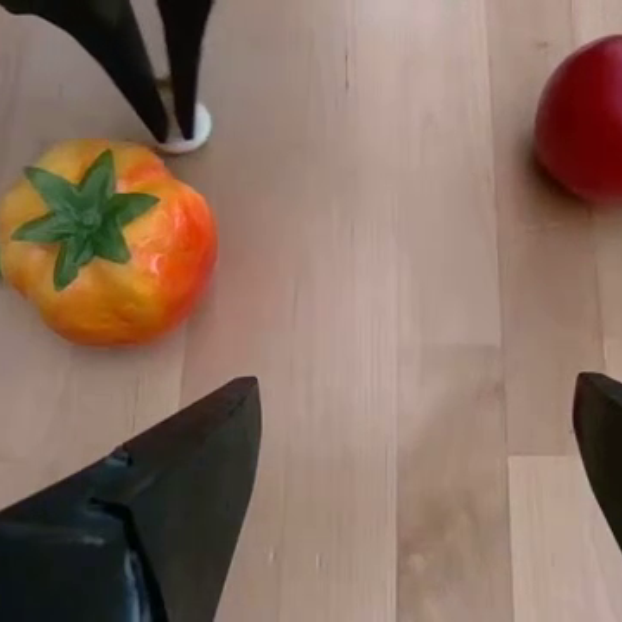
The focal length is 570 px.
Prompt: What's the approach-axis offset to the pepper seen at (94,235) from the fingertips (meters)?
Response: 0.09 m.

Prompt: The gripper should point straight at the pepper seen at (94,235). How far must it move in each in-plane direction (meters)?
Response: 0.10 m left, then 0.01 m up.

